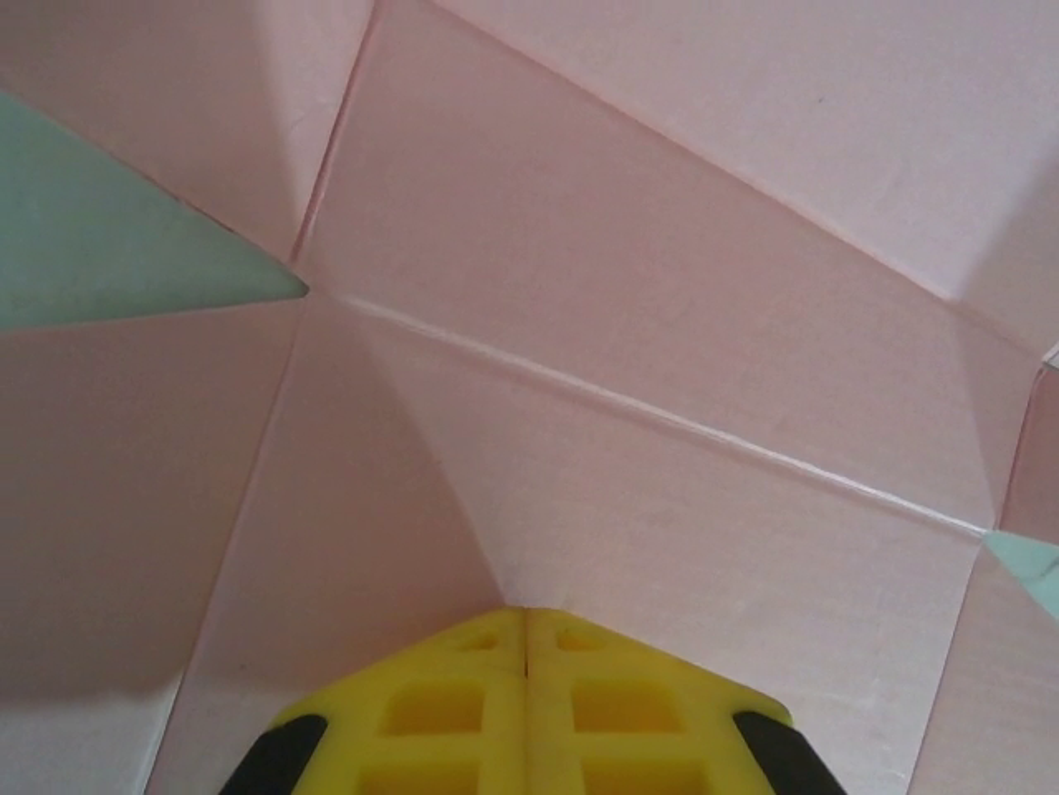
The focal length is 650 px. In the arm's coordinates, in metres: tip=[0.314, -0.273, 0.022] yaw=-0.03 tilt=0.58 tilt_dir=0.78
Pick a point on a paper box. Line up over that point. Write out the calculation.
Paper box: pixel (667, 340)
Going straight down, the gripper lands at: (521, 642)
Gap right in the picture ≈ 0.024 m
Gap up in the picture ≈ 0.044 m
Picture right, in the arm's axes = (cos(yaw), sin(yaw)) = (cos(-0.03), sin(-0.03)) = (1.000, -0.030)
Picture up, in the arm's axes = (-sin(yaw), cos(yaw)) = (0.030, 1.000)
Move = gap right × picture right + gap up × picture up = 0.024 × (1.000, -0.030) + 0.044 × (0.030, 1.000) = (0.025, 0.043) m
Target = tip + move = (0.314, -0.273) + (0.025, 0.043) = (0.339, -0.230) m
Distance to move = √(0.025² + 0.043²) = 0.050 m
Lined up already (within 0.02 m)? 0.050 ≥ 0.02, so no
